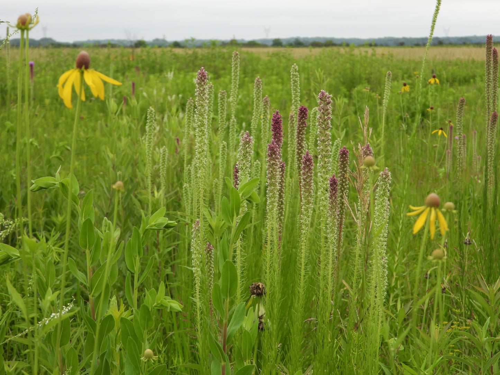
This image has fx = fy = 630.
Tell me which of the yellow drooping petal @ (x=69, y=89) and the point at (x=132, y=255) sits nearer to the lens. yellow drooping petal @ (x=69, y=89)
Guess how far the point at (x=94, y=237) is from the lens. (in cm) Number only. 97.0
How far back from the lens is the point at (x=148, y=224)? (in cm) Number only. 101.5
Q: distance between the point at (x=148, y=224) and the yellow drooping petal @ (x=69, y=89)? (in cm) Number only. 32.2
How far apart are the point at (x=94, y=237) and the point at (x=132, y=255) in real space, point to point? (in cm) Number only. 6.9
